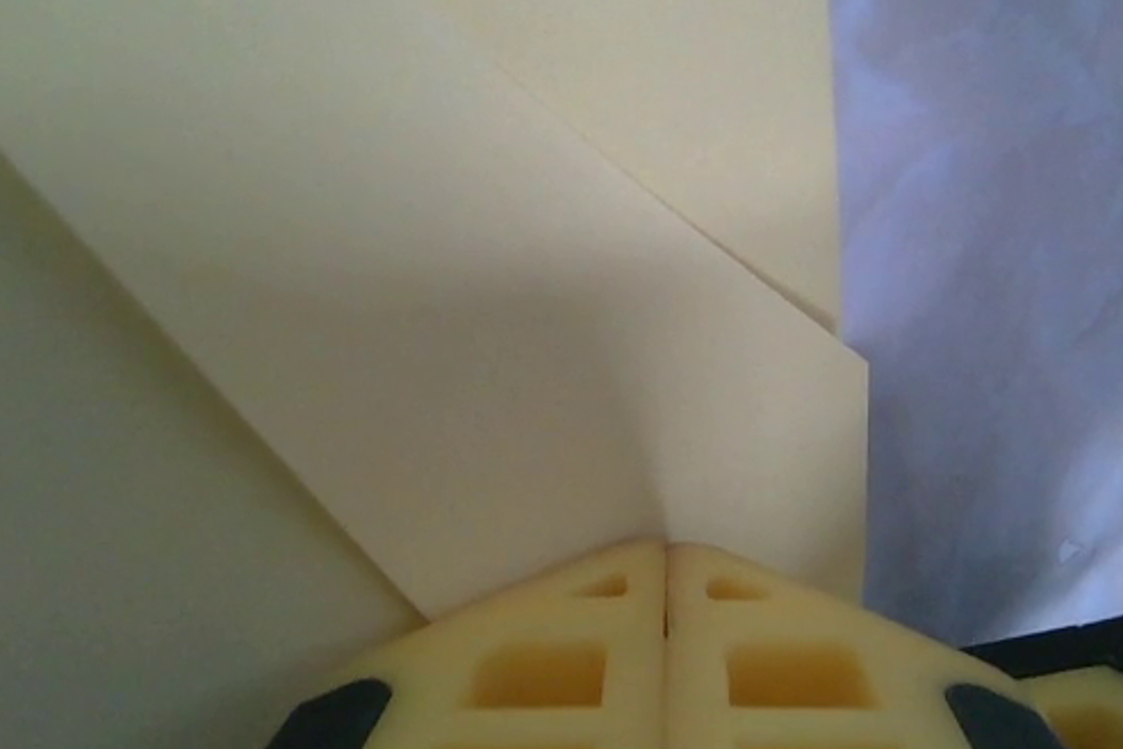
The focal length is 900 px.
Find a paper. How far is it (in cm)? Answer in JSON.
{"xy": [497, 356], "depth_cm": 7.7}
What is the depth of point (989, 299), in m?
0.135
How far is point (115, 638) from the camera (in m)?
0.060
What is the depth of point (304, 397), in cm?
6.7
